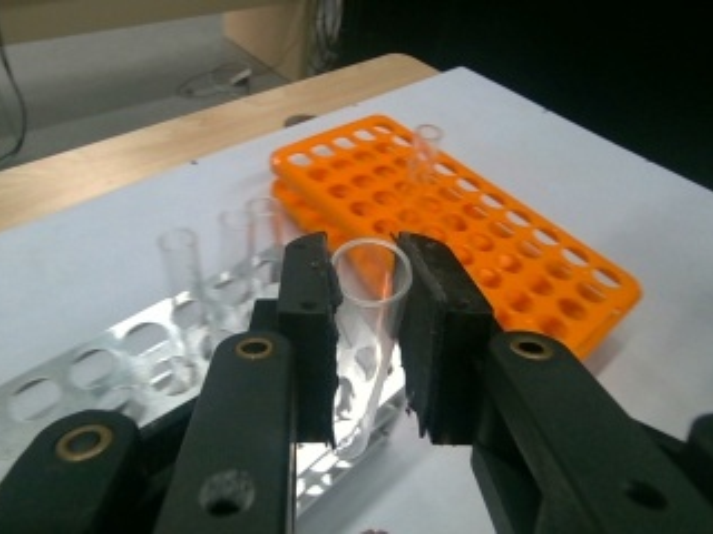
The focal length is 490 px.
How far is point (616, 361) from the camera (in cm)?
32.0
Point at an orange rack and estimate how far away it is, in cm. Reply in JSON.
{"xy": [562, 294], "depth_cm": 28.9}
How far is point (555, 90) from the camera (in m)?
1.119
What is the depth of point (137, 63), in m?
1.981
